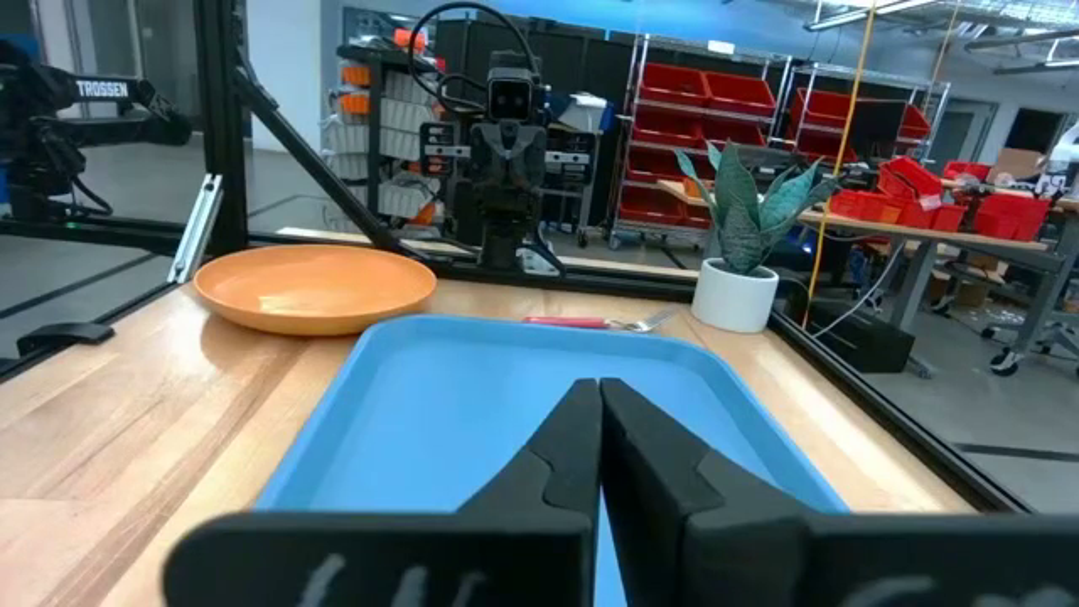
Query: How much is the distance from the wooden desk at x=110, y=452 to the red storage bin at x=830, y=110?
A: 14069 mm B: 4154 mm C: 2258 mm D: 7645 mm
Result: B
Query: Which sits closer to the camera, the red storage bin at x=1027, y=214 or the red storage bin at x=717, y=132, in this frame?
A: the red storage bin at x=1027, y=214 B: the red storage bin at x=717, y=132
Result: A
